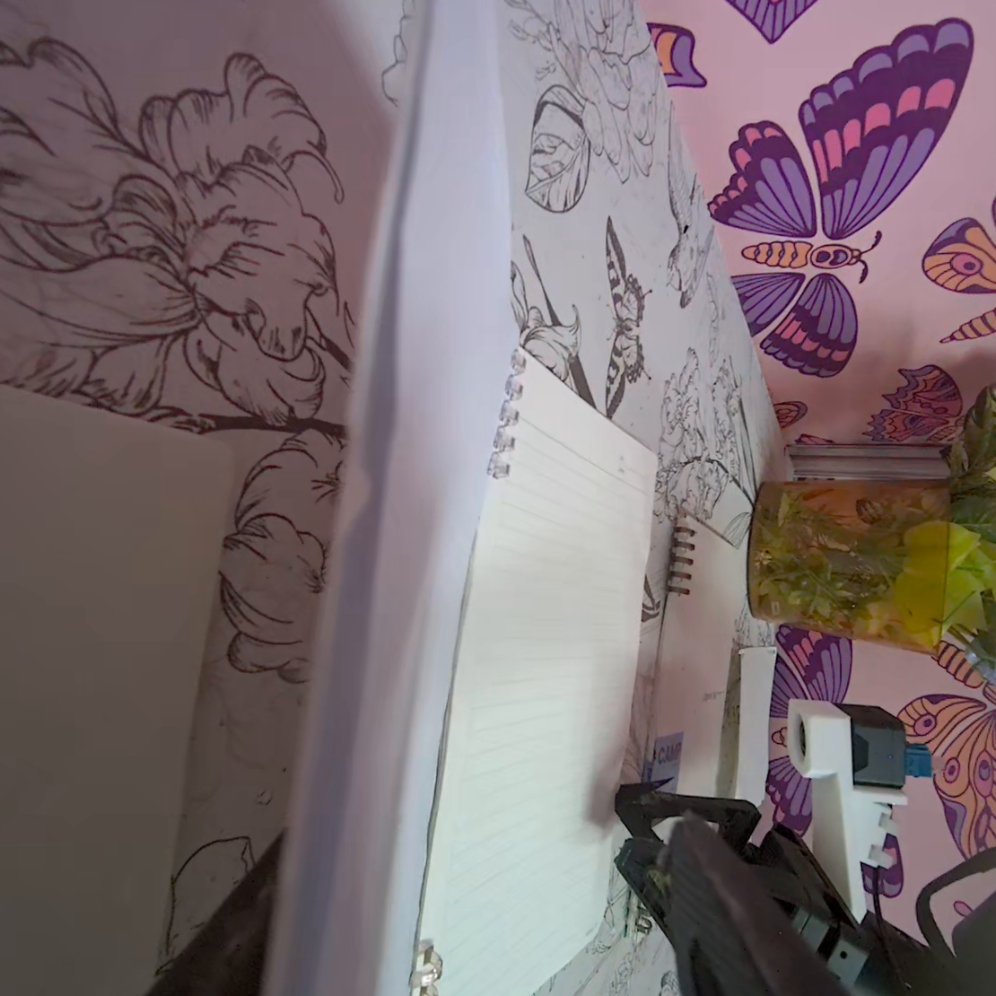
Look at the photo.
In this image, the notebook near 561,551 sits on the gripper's right.
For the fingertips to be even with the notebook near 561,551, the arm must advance 171 millimetres.
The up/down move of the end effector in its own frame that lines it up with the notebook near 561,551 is 50 millimetres down.
